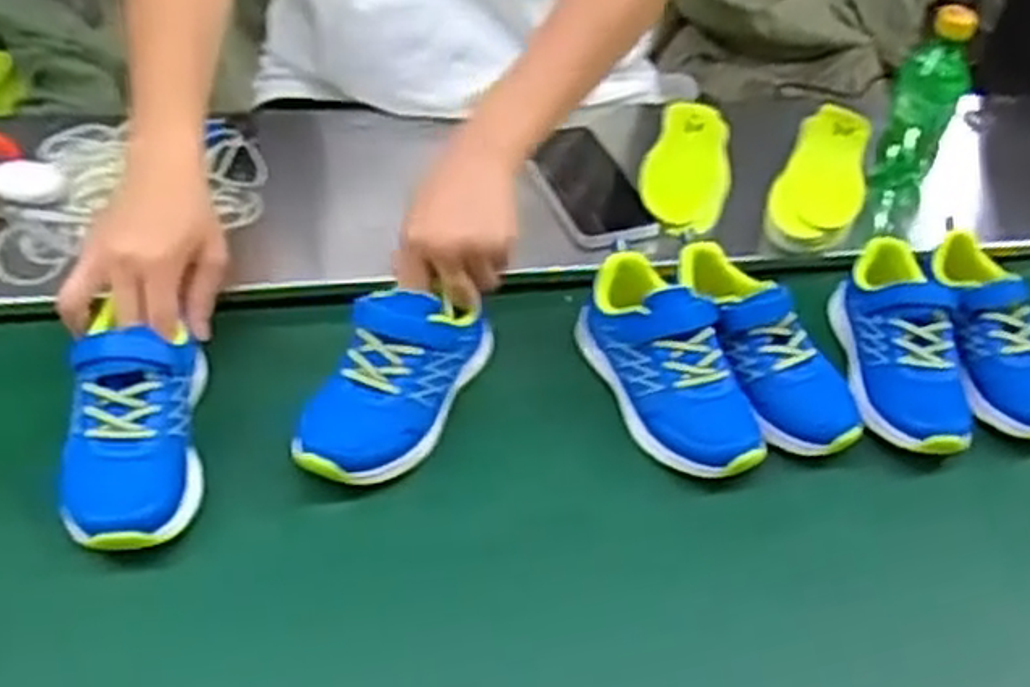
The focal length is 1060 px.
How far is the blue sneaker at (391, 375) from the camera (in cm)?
76.1
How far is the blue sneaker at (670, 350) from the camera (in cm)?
79.5
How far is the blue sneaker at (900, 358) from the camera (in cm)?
86.2
